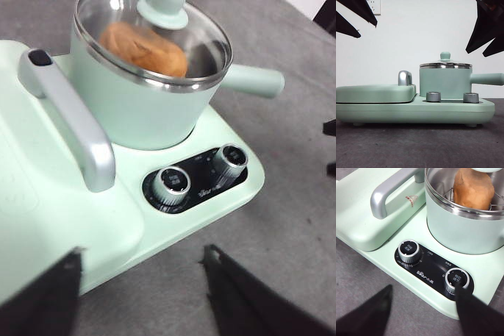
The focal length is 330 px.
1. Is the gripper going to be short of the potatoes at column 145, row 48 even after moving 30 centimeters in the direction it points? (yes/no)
no
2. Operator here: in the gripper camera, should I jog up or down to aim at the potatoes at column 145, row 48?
up
